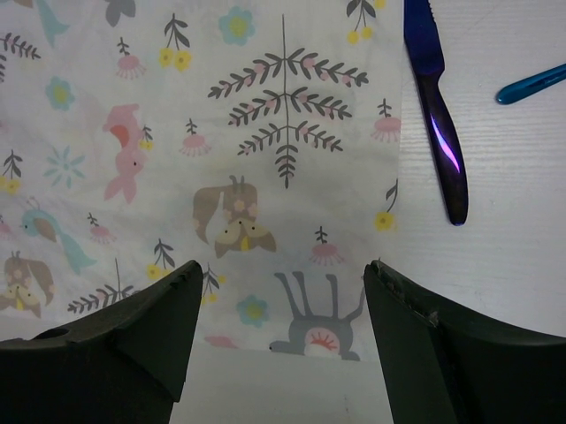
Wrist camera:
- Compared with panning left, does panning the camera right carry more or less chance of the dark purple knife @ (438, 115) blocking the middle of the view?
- More
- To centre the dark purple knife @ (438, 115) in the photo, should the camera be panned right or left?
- Right
